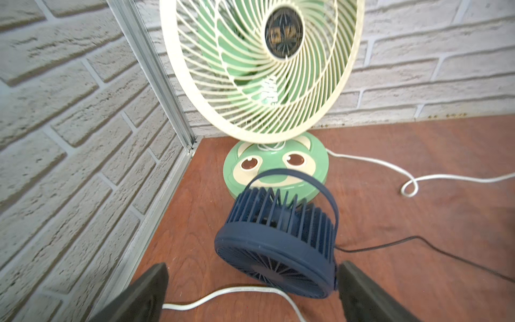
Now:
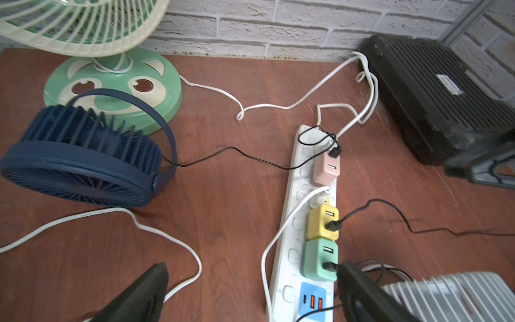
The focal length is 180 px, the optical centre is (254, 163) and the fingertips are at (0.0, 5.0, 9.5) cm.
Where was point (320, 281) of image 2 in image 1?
out of view
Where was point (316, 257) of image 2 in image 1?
out of view
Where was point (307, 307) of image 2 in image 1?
out of view
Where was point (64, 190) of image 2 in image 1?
[245, 266]
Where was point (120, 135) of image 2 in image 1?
[294, 212]
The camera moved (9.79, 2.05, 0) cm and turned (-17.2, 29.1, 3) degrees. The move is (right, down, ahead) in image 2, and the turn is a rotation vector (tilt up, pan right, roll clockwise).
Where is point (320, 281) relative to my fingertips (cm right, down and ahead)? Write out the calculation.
In image 1: out of view, so can't triangulate
Depth ≈ 23.4 cm
Right of the camera ≈ 8.7 cm
Down from the camera ≈ 14.4 cm
Offset = (right, down, depth) - fingertips = (8.7, 14.4, 23.4) - (0.0, 5.0, 9.5) = (8.7, 9.4, 13.9) cm
Between the fingers? no
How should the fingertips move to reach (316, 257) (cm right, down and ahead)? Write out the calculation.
In image 1: out of view, so can't triangulate
Depth ≈ 21.0 cm
Right of the camera ≈ 7.2 cm
Down from the camera ≈ 10.3 cm
Offset = (right, down, depth) - fingertips = (7.2, 10.3, 21.0) - (0.0, 5.0, 9.5) = (7.2, 5.3, 11.5) cm
Between the fingers? no
